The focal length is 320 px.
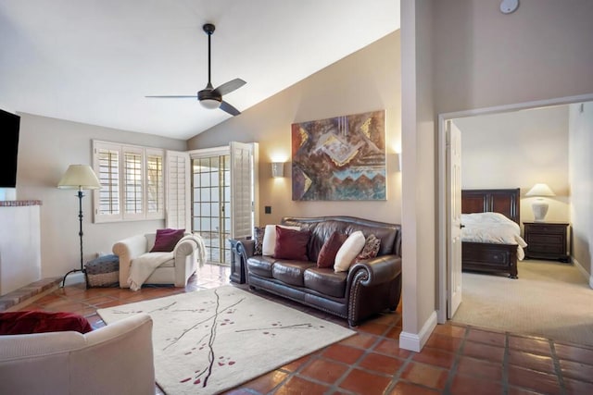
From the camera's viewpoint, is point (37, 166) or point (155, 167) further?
point (155, 167)

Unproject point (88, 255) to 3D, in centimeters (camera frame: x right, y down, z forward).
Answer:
(-335, 94, 513)

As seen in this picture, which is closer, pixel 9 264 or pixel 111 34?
pixel 111 34

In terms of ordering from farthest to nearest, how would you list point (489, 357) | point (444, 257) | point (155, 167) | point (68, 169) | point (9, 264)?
point (155, 167) → point (68, 169) → point (9, 264) → point (444, 257) → point (489, 357)

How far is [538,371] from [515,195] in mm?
5483

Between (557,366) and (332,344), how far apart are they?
172 centimetres

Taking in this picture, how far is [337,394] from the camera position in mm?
2094

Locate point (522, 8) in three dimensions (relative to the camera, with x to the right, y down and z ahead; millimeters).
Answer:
(2009, -1683, 2838)

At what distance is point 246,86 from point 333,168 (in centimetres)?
189

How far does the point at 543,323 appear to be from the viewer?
10.6 ft

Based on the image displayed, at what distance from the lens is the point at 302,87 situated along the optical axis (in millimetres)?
5105

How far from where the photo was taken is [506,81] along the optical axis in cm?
290

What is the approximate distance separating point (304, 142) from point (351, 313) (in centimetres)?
280

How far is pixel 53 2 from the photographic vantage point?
9.09 ft

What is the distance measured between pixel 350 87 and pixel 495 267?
3.62 metres

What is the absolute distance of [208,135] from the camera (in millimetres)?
6371

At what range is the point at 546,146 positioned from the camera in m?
6.69

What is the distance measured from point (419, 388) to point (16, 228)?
15.8 ft

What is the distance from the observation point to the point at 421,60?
2.85 meters

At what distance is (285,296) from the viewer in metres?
3.89

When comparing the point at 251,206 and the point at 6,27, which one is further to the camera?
the point at 251,206

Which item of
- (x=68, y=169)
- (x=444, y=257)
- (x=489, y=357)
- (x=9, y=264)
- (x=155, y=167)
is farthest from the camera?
(x=155, y=167)

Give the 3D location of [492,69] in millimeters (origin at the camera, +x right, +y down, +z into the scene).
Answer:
(1823, -1189, 2965)
